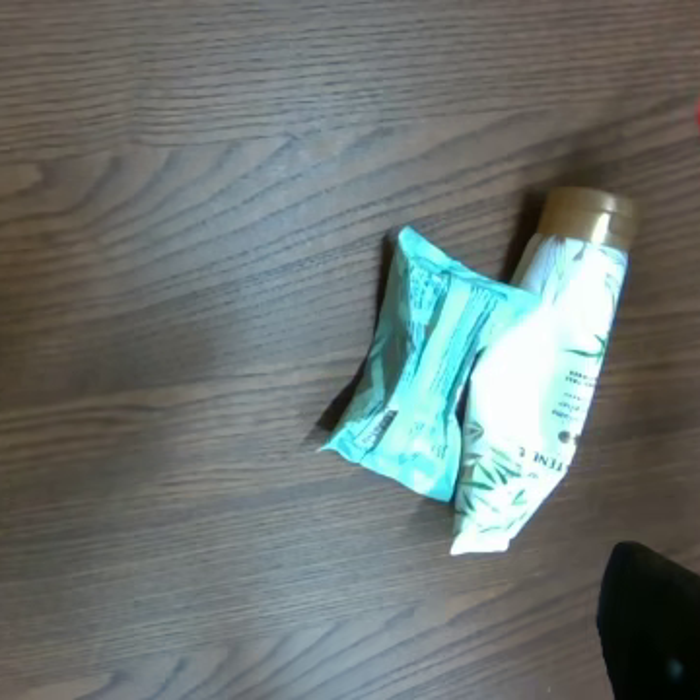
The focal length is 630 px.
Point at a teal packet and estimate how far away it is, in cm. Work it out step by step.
Pixel: (446, 310)
Endpoints: (380, 473), (466, 268)
Size in pixels = √((466 - 380)² + (473 - 268)²) = 222 px
True size ≈ 11.7 cm
Distance = focal length × true size / size in pixels = 630 × 11.7 / 222 = 33.2 cm
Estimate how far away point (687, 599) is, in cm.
7.3
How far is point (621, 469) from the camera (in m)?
0.397
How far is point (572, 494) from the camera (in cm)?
39.4
